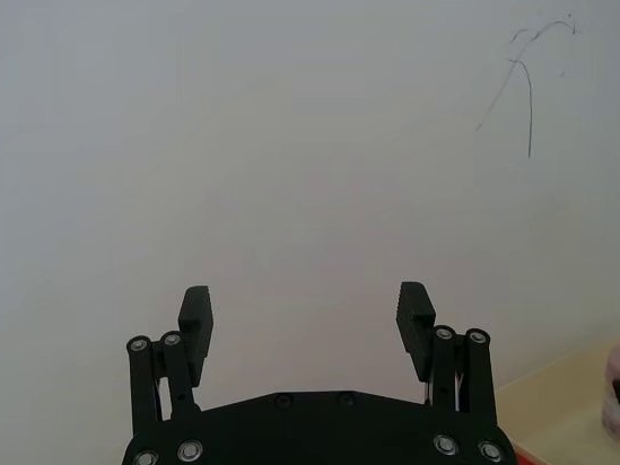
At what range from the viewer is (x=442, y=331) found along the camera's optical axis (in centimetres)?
15.4

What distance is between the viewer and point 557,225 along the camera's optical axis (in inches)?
20.20

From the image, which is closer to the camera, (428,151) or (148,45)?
(148,45)

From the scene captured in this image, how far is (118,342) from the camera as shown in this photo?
0.337m

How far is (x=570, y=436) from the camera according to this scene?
502 mm

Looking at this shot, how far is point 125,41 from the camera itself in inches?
12.56

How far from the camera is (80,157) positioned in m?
0.318

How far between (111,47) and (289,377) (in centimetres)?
30.7

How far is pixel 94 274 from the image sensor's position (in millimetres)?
332

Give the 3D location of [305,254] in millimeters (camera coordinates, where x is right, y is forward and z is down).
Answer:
(-4, 399, 20)

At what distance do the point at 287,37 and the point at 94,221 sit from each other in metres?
0.212

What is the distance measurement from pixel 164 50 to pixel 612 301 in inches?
23.25

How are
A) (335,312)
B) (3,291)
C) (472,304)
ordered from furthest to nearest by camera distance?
(472,304)
(335,312)
(3,291)

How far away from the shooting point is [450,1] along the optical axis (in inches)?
16.36

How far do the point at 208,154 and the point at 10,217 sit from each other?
0.150 metres

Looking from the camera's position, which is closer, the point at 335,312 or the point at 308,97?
the point at 308,97

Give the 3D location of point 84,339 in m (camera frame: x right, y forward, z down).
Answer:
(-0.172, 0.327, 0.081)

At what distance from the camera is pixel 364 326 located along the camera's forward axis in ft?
1.430

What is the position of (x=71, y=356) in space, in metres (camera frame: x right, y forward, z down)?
(-0.179, 0.322, 0.093)

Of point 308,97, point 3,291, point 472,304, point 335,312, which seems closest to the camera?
point 3,291

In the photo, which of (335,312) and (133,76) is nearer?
(133,76)

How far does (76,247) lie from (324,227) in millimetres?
205

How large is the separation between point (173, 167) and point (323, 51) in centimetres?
16.0
